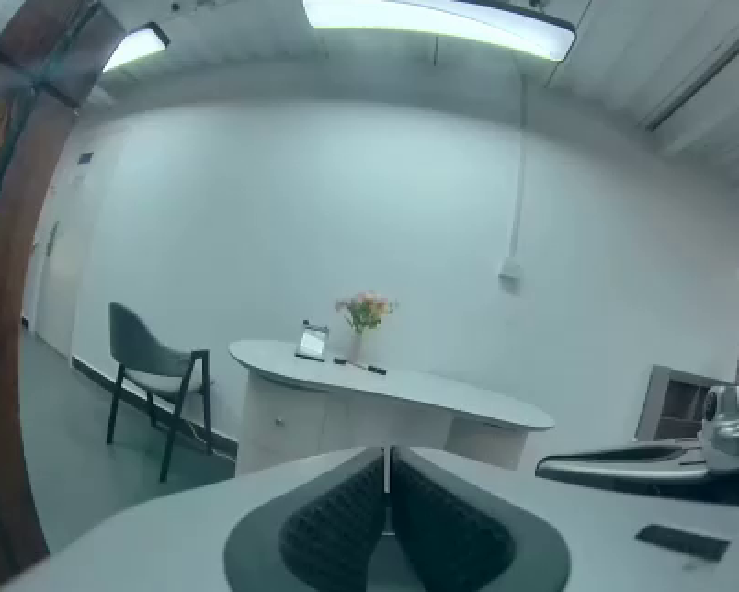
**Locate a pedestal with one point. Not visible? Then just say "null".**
[282, 418]

